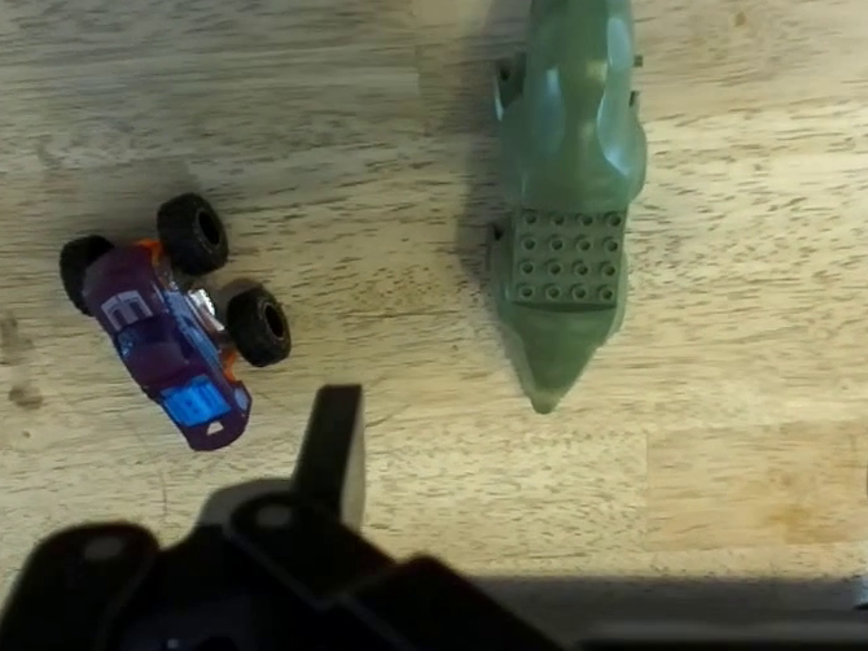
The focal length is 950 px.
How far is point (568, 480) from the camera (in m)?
0.38
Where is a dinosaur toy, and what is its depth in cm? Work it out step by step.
Location: (574, 127)
Opposite edges: (501, 173), (643, 178)
Size in pixels = √((643 − 501)² + (178 − 173)²) = 142 px
Physical size ≈ 4.0 cm
Distance = focal length × physical size / size in pixels = 950 × 4.0 / 142 = 26.8 cm
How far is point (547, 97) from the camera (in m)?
0.26
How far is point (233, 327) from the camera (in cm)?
32.5
